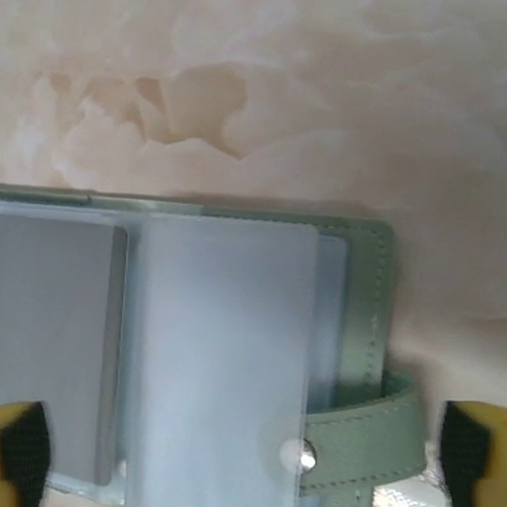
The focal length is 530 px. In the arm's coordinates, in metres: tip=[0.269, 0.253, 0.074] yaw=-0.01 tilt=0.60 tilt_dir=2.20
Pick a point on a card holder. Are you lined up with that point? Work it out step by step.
Card holder: pixel (370, 303)
Spot straight below the gripper: (322, 359)
Error right in the picture ≈ 0.013 m
Error up in the picture ≈ 0.015 m
Picture right, in the arm's axes = (cos(yaw), sin(yaw)) = (cos(-0.01), sin(-0.01)) = (1.000, -0.010)
Picture up, in the arm's axes = (-sin(yaw), cos(yaw)) = (0.010, 1.000)
Move = error right × picture right + error up × picture up = 0.013 × (1.000, -0.010) + 0.015 × (0.010, 1.000) = (0.013, 0.015) m
Goal = tip + move = (0.269, 0.253) + (0.013, 0.015) = (0.282, 0.268) m
Distance to move = √(0.013² + 0.015²) = 0.01985 m
Lined up (within 0.02 m)? 0.01985 < 0.02, so yes
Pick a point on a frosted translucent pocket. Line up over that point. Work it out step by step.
Frosted translucent pocket: pixel (223, 357)
Spot straight below the gripper: (322, 359)
Error right in the picture ≈ -0.030 m
Error up in the picture ≈ -0.002 m
Picture right, in the arm's axes = (cos(yaw), sin(yaw)) = (cos(-0.01), sin(-0.01)) = (1.000, -0.010)
Picture up, in the arm's axes = (-sin(yaw), cos(yaw)) = (0.010, 1.000)
Move = error right × picture right + error up × picture up = -0.030 × (1.000, -0.010) + (-0.002) × (0.010, 1.000) = (-0.030, -0.002) m
Goal = tip + move = (0.269, 0.253) + (-0.030, -0.002) = (0.239, 0.251) m
Distance to move = √((-0.030)² + (-0.002)²) = 0.030 m
Lined up to begin with (within 0.02 m)? 0.030 ≥ 0.02, so no
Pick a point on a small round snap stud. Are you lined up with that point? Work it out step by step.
Small round snap stud: pixel (294, 454)
Spot straight below the gripper: (322, 359)
Error right in the picture ≈ -0.008 m
Error up in the picture ≈ -0.028 m
Picture right, in the arm's axes = (cos(yaw), sin(yaw)) = (cos(-0.01), sin(-0.01)) = (1.000, -0.010)
Picture up, in the arm's axes = (-sin(yaw), cos(yaw)) = (0.010, 1.000)
Move = error right × picture right + error up × picture up = -0.008 × (1.000, -0.010) + (-0.028) × (0.010, 1.000) = (-0.008, -0.028) m
Goal = tip + move = (0.269, 0.253) + (-0.008, -0.028) = (0.261, 0.225) m
Distance to move = √((-0.008)² + (-0.028)²) = 0.029 m
Lined up (within 0.02 m)? 0.029 ≥ 0.02, so no
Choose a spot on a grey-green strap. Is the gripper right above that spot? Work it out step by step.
Grey-green strap: pixel (370, 431)
Spot straight below the gripper: (322, 359)
Error right in the picture ≈ 0.014 m
Error up in the picture ≈ -0.018 m
Picture right, in the arm's axes = (cos(yaw), sin(yaw)) = (cos(-0.01), sin(-0.01)) = (1.000, -0.010)
Picture up, in the arm's axes = (-sin(yaw), cos(yaw)) = (0.010, 1.000)
Move = error right × picture right + error up × picture up = 0.014 × (1.000, -0.010) + (-0.018) × (0.010, 1.000) = (0.014, -0.018) m
Goal = tip + move = (0.269, 0.253) + (0.014, -0.018) = (0.283, 0.235) m
Distance to move = √(0.014² + (-0.018)²) = 0.023 m
Lined up (within 0.02 m)? 0.023 ≥ 0.02, so no
